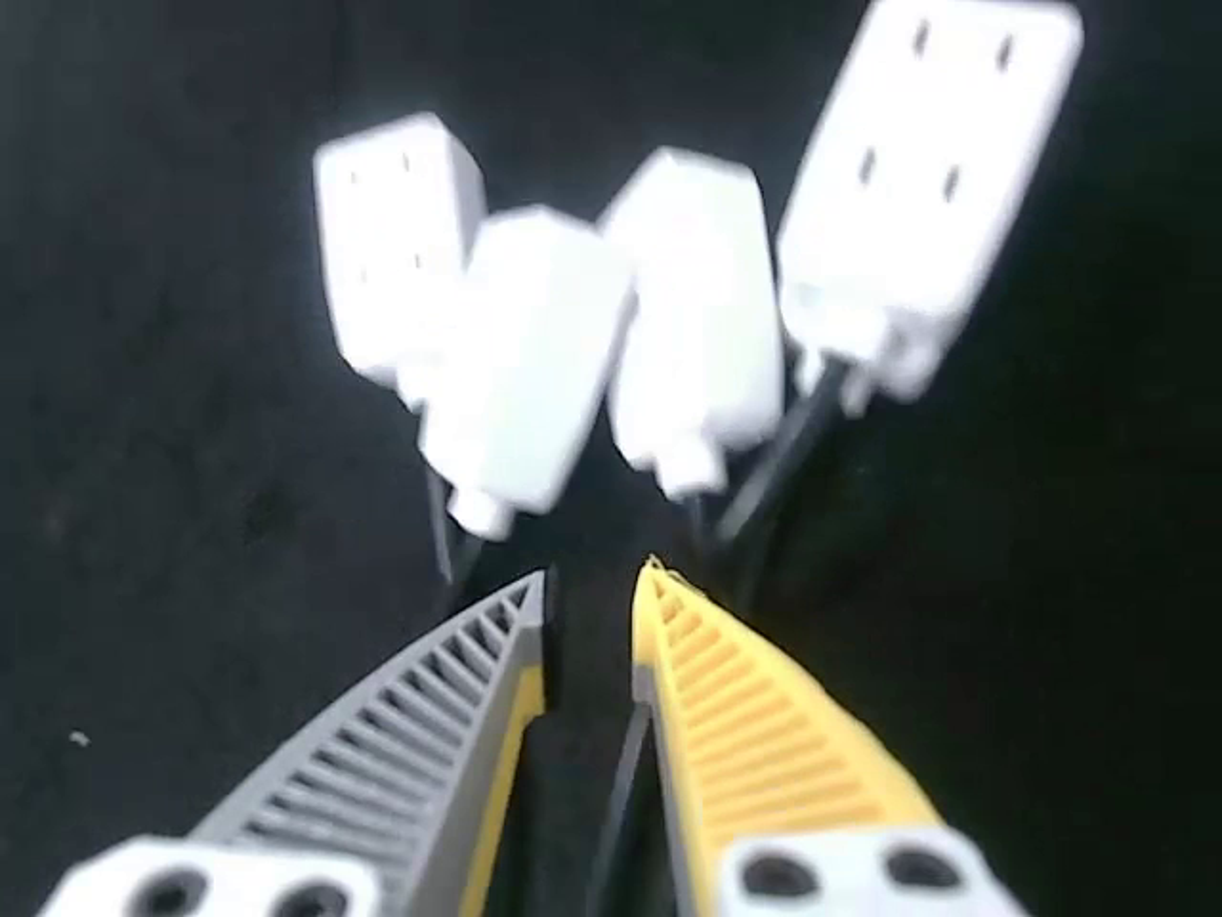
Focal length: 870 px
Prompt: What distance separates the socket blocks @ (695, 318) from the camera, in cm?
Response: 14.3 cm, roughly.

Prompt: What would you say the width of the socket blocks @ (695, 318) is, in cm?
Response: roughly 2.5 cm

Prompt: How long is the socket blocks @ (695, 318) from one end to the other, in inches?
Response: Looks like 2.3 in.

